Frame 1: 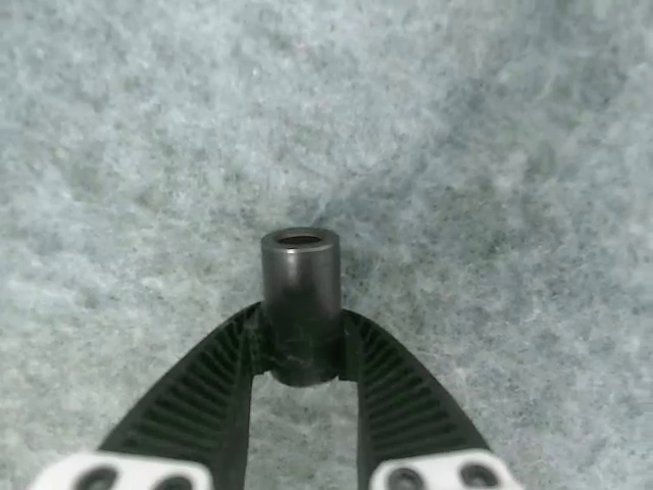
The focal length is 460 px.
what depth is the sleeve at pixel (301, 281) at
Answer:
104 mm.
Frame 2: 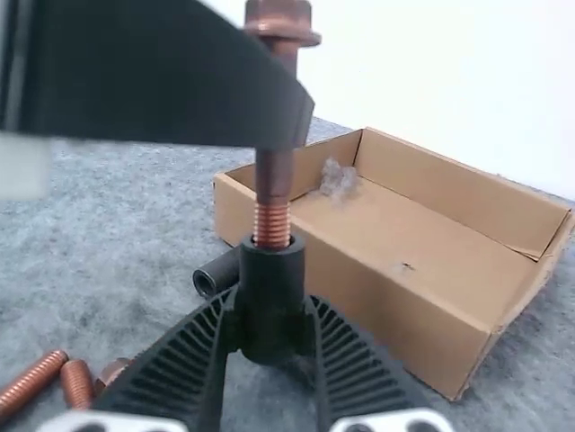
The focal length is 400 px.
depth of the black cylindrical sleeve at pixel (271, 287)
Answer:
112 mm.
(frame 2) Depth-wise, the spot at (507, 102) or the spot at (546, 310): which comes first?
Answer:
The spot at (546, 310).
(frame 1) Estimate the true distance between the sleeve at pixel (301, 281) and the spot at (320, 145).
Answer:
37 mm.
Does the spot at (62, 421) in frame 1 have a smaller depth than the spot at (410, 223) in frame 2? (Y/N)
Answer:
Y.
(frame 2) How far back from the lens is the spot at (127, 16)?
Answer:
53 mm.
